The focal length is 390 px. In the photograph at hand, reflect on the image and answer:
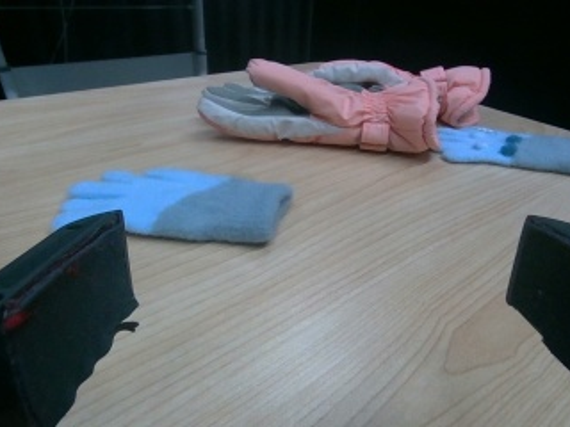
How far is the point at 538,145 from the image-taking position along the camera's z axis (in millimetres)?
323

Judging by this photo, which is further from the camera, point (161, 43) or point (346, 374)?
point (161, 43)

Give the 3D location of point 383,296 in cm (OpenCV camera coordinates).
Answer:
(4.7, 4.0, 18.4)

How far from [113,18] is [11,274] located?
5.391ft

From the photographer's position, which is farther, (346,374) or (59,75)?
(59,75)

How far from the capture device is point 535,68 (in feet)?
1.918

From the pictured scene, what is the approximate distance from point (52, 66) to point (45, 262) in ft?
5.326

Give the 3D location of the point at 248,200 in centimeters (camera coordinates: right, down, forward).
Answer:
(-2.2, -0.8, 22.9)

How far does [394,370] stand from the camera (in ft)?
0.493

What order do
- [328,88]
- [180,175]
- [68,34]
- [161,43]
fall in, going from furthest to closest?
[161,43] > [68,34] > [328,88] > [180,175]

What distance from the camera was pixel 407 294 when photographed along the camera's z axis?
18.6 centimetres

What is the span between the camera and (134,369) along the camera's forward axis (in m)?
0.145

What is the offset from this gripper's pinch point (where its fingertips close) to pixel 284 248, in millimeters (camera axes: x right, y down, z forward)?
(-10, 13, 100)

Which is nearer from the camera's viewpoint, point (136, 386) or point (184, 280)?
point (136, 386)

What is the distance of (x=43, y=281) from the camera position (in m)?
0.061

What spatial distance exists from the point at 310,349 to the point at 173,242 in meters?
0.099

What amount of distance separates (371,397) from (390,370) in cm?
1.5

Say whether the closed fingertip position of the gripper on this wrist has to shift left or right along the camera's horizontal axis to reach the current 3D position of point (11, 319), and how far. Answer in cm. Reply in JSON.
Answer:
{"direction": "left", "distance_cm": 4.8}

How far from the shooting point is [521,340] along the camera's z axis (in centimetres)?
16.6

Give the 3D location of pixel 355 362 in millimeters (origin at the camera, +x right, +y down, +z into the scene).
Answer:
(28, 59, 152)

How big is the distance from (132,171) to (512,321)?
0.252 metres

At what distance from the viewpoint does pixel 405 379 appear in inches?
5.78

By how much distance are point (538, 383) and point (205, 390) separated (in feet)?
0.417

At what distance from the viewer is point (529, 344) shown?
0.164 m

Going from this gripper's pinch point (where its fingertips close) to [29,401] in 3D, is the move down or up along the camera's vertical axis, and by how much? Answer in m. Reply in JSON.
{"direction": "down", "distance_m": 0.022}

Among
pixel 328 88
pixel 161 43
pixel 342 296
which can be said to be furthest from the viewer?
pixel 161 43

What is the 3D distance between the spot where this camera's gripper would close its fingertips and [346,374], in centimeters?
6.7
